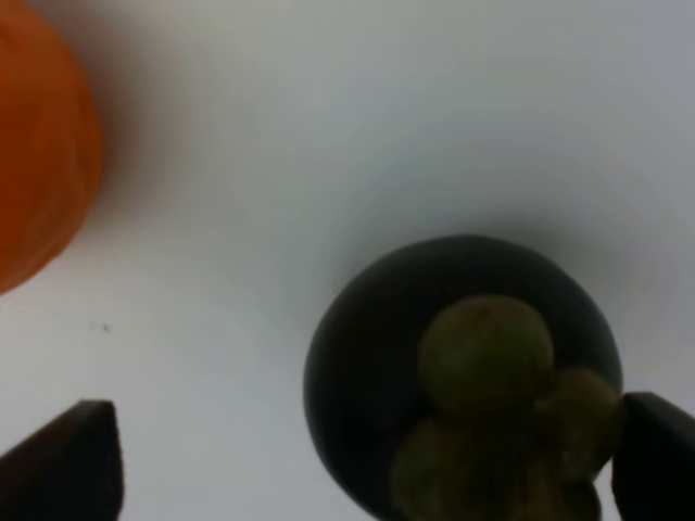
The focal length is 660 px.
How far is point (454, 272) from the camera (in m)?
0.133
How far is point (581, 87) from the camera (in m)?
0.151
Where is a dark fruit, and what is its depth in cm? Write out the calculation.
Position in the image: (468, 381)
Endpoints: (418, 377), (548, 331)
Span in pixels = sqrt((548 - 418)**2 + (377 - 331)**2) = 138 px
Real span ~ 2.5 cm
Distance = focal length * real span / span in pixels = 660 * 2.5 / 138 = 12.0 cm
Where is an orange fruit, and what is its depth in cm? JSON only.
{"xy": [38, 164], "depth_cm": 11.7}
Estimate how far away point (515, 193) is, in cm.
16.0
